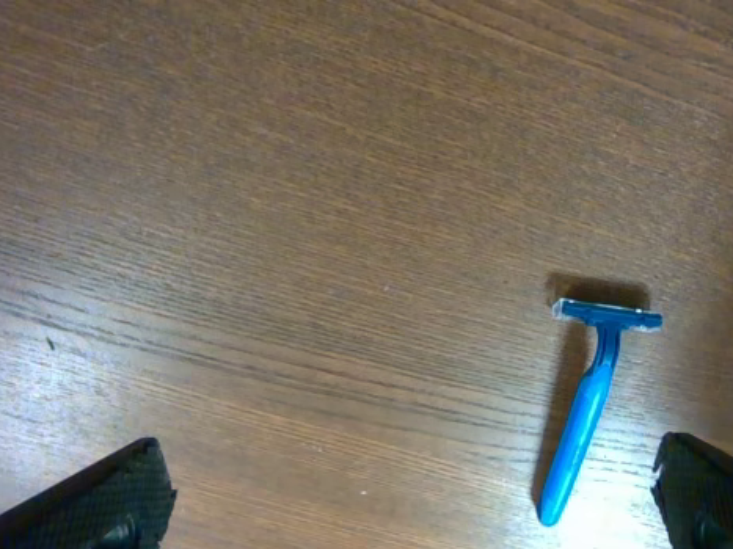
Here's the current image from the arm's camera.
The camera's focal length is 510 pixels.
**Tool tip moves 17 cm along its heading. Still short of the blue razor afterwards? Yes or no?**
no

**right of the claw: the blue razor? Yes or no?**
yes

